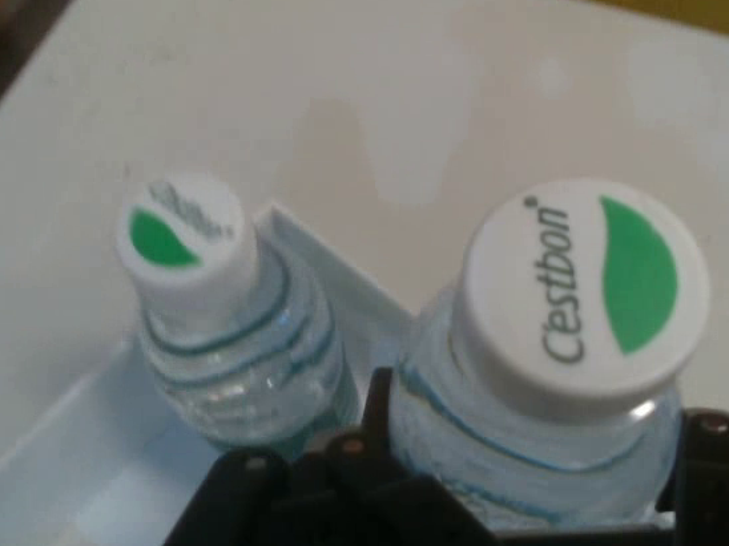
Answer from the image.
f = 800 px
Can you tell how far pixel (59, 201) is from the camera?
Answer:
Approx. 430 mm.
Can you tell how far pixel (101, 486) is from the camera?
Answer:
Approx. 355 mm.
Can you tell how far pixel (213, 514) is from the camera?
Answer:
Approx. 117 mm.
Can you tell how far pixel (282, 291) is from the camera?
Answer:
Approx. 227 mm.
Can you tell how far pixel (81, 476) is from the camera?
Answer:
Approx. 336 mm.
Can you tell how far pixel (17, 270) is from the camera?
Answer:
Approx. 414 mm.
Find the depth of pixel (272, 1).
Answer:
Approx. 479 mm.
